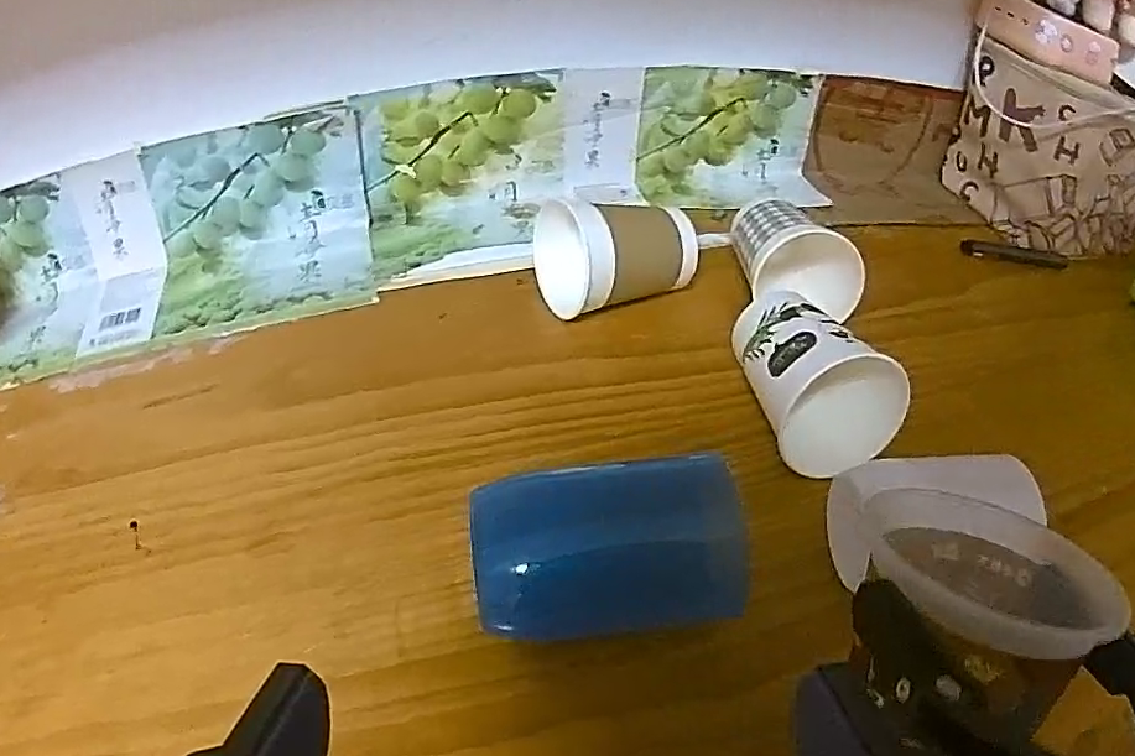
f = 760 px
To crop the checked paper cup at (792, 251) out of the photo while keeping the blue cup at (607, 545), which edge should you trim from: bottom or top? top
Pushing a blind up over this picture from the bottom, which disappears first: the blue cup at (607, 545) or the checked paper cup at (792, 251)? the blue cup
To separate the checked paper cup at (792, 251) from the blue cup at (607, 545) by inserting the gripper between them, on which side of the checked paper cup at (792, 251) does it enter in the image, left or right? left
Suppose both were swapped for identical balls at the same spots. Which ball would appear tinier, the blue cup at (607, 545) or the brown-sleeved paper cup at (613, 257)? the brown-sleeved paper cup
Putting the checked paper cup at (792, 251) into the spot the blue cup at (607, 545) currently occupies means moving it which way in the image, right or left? left
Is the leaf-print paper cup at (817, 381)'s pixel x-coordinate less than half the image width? no
